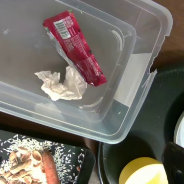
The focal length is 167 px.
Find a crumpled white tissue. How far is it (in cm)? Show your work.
Location: (63, 84)
Edges: (41, 89), (84, 80)
Size in pixels = √((84 − 41)² + (89 − 80)²) = 44 px
Physical size ≈ 7.4 cm
Depth = focal length × physical size ÷ size in pixels = 167 × 7.4 ÷ 44 = 28.1 cm
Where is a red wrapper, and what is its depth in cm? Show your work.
Location: (75, 48)
Edges: (56, 15), (91, 85)
Size in pixels = √((91 − 56)² + (85 − 15)²) = 78 px
Physical size ≈ 12.8 cm
Depth = focal length × physical size ÷ size in pixels = 167 × 12.8 ÷ 78 = 27.4 cm
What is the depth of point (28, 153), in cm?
30.7
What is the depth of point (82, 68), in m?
0.26
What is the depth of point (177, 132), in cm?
33.5
